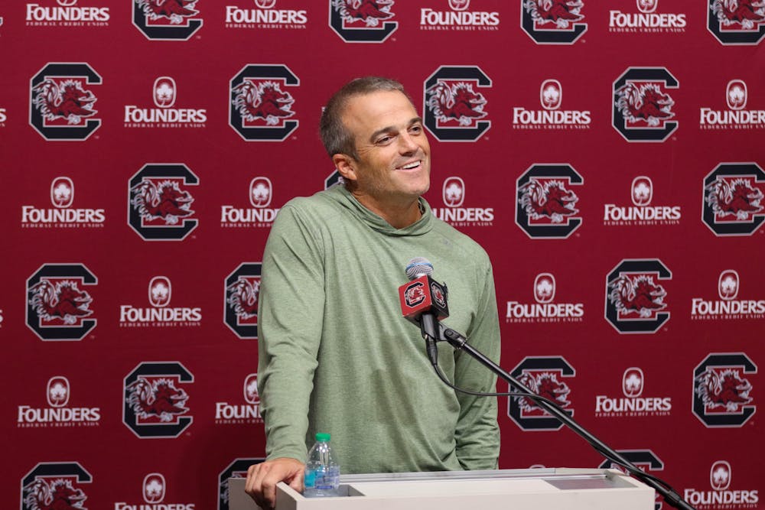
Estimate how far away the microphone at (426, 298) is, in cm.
448.9
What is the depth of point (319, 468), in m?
4.410
